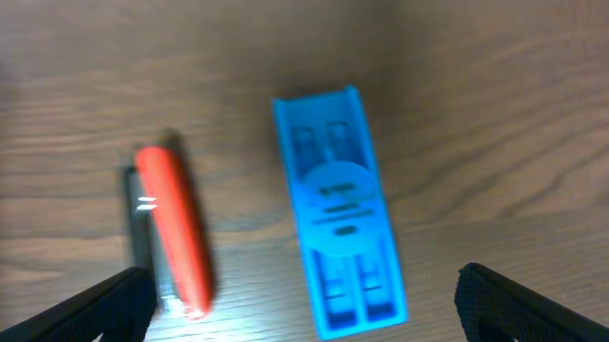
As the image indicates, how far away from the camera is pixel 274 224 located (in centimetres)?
20.6

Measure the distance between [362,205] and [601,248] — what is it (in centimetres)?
17.3

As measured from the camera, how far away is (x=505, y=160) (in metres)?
0.219

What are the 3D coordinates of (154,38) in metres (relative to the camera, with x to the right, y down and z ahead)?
(-0.101, -0.089, 0.215)

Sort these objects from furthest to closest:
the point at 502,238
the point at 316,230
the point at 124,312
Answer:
1. the point at 502,238
2. the point at 316,230
3. the point at 124,312

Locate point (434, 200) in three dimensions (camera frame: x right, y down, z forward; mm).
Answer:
(86, 19, 213)

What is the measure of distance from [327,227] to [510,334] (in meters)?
0.116

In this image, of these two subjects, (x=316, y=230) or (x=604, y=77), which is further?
(x=604, y=77)

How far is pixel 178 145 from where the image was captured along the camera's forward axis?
0.208 metres

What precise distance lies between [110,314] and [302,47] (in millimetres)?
191

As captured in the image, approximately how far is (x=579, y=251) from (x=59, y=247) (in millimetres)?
338

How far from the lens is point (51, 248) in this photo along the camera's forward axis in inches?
7.80

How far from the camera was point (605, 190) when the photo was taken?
0.221 m

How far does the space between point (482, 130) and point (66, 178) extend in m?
0.276

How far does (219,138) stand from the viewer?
0.210m

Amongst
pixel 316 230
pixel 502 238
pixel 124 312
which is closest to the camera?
pixel 124 312

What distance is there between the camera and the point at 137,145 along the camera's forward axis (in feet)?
0.679

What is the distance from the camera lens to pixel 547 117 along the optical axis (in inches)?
8.81

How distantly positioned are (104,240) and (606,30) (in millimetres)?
373

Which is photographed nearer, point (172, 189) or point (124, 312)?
point (124, 312)

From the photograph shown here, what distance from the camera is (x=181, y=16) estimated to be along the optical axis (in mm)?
217

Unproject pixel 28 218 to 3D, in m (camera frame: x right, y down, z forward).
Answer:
(-0.173, 0.030, 0.199)
